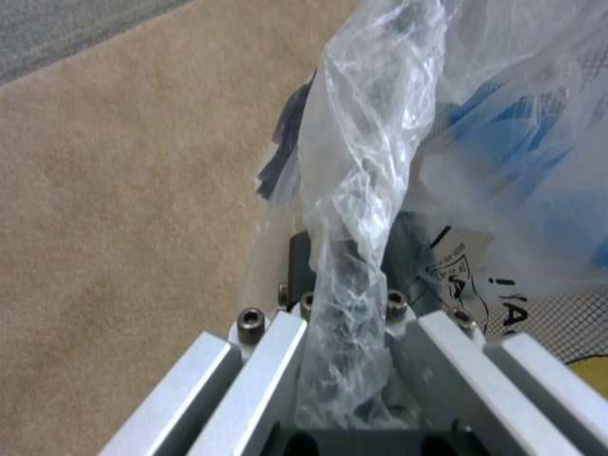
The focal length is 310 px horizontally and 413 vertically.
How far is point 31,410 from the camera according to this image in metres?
0.38

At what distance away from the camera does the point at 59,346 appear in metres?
0.42

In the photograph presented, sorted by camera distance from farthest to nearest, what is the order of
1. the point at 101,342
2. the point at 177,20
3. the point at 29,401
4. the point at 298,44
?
the point at 298,44 → the point at 177,20 → the point at 101,342 → the point at 29,401

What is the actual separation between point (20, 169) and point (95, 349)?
0.24 metres

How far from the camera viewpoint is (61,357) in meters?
0.41

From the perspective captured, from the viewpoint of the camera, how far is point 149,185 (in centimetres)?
56.4

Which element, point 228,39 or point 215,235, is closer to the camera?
point 215,235

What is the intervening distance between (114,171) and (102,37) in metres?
0.25

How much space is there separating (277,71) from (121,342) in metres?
0.65

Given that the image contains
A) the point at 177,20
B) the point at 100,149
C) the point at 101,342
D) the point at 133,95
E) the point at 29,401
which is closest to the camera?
the point at 29,401

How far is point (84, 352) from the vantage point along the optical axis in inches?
16.95

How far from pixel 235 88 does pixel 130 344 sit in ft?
1.65

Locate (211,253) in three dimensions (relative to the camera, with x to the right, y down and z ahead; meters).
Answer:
(-0.174, 0.031, 0.583)

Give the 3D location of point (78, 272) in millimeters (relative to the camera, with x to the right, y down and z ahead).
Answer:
(-339, 46, 459)

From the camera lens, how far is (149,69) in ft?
2.13

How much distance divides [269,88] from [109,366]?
0.61 m

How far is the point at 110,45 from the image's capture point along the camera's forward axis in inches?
24.41

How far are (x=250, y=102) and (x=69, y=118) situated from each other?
0.38 meters

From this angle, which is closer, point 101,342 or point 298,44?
point 101,342

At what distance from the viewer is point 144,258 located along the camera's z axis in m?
0.52

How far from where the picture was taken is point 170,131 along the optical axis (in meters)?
0.62

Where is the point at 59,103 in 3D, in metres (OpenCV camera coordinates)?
(-0.425, -0.167, 0.529)

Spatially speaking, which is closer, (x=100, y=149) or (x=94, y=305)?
(x=94, y=305)
